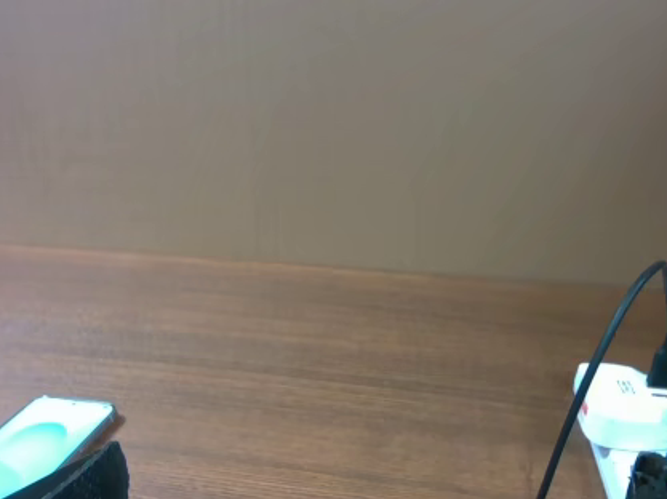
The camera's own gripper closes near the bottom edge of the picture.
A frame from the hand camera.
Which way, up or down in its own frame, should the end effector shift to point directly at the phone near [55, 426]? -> Move the gripper down.
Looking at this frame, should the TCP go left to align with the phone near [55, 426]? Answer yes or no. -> yes
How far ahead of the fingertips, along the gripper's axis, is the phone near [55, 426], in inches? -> About 8.5 inches along the axis.
